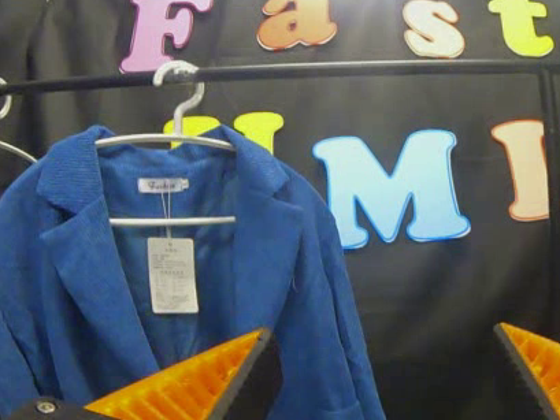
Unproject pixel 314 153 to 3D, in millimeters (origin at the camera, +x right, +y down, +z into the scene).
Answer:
(81, -152, 1045)

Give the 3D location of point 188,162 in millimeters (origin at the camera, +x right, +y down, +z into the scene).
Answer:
(-105, -58, 489)

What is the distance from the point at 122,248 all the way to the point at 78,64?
98.4 cm

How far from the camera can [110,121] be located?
3.738 ft

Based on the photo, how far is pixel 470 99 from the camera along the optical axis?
100.2 centimetres

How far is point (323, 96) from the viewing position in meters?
1.062

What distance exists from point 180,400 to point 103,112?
3.878 ft

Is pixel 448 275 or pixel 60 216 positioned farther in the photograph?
pixel 448 275

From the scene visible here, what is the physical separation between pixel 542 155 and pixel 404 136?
36.6 centimetres

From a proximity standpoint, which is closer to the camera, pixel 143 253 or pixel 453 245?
pixel 143 253

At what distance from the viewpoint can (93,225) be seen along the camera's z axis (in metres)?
0.379

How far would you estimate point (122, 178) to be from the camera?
1.437 ft

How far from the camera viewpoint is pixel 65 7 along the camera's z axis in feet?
3.912

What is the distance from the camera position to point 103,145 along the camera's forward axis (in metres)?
0.408

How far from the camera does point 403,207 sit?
99.4 centimetres

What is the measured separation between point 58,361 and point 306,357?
29.2cm

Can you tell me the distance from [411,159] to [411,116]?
125 mm

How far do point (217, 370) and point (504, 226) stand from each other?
988 millimetres

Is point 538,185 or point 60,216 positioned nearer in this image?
point 60,216

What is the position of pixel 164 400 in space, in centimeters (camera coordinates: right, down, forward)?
(-3.5, 6.2, 11.2)

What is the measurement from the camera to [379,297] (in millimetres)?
985
